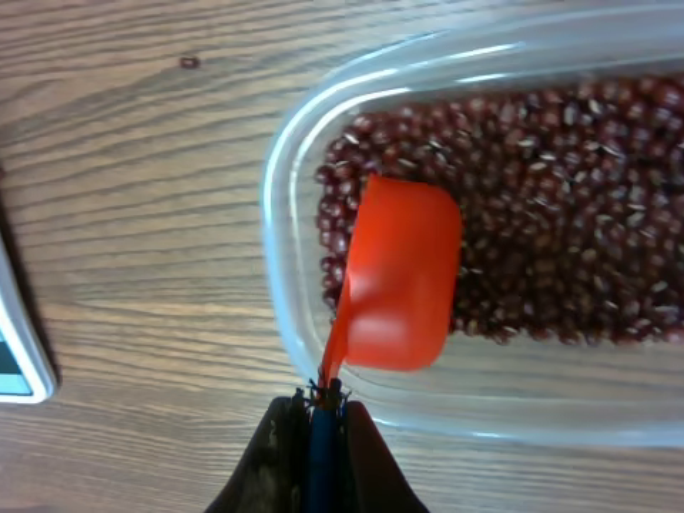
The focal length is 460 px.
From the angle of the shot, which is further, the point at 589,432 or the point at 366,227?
the point at 589,432

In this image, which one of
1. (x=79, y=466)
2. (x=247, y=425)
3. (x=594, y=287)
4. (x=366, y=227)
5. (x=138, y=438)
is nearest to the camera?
(x=366, y=227)

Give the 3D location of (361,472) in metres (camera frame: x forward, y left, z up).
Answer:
(0.063, -0.003, -0.030)

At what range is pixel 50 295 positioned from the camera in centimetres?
26.5

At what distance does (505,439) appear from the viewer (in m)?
0.229

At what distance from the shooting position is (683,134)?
0.138m

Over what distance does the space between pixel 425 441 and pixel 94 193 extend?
21.4cm

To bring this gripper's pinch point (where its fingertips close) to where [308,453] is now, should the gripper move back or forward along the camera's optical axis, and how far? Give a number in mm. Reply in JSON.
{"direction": "back", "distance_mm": 21}

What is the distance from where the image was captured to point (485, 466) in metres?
0.236

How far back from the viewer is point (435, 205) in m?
0.152

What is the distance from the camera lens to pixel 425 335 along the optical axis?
0.144 meters

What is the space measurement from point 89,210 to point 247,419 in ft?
0.471

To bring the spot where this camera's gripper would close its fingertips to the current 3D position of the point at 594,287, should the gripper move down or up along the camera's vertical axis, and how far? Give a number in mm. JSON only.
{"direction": "up", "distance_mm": 24}

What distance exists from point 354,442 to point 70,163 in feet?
0.750

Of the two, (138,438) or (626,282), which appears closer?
(626,282)

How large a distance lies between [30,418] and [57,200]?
0.527 feet

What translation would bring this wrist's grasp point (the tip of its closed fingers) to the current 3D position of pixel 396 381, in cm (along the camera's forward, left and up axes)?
(13.8, -3.0, -2.8)

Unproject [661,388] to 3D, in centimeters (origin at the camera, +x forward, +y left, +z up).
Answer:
(20.4, -14.0, -5.8)

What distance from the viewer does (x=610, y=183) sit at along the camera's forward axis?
152 mm

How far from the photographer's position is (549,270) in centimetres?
16.8

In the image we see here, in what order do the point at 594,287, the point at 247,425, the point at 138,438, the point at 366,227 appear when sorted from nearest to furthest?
the point at 366,227, the point at 594,287, the point at 247,425, the point at 138,438

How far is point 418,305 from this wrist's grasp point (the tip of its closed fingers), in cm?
5.6

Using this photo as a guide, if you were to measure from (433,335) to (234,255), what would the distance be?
0.394 feet

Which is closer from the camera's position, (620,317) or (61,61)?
(620,317)

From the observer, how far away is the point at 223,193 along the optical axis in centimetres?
22.1

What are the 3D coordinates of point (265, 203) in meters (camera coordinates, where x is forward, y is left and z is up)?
(0.218, 0.036, 0.025)

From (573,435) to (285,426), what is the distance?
0.641 feet
